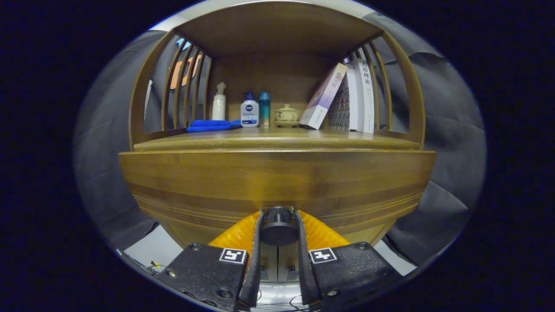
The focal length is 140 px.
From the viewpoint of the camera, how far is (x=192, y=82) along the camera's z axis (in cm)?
30.6

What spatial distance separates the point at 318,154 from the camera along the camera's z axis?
0.127 meters

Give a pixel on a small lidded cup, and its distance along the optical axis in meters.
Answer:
[286,115], 0.397 meters

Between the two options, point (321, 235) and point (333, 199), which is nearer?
point (321, 235)

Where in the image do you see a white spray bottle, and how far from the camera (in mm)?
(219, 104), 406 mm

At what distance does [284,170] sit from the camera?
130 millimetres

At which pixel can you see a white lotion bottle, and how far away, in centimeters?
[249,112], 42.3 centimeters

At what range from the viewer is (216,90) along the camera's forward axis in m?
0.427

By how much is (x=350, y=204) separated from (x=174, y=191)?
0.729ft

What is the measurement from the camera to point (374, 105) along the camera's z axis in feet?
0.949

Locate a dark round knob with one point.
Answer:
(278, 225)

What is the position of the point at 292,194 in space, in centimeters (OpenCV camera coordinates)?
(1.1, 4.3, 13.8)

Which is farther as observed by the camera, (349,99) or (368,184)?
(349,99)

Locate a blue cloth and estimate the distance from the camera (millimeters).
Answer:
(211,125), 333 millimeters

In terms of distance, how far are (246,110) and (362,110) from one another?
349 millimetres

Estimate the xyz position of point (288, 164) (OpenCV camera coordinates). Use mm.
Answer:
(7, 7, 129)

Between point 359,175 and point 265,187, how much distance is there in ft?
0.337

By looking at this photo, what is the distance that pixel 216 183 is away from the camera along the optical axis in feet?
0.433

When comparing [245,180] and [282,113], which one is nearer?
[245,180]

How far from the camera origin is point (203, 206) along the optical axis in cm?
14.1

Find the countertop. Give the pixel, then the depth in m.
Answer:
[277,139], 0.131 m

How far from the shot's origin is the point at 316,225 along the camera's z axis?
0.106 m
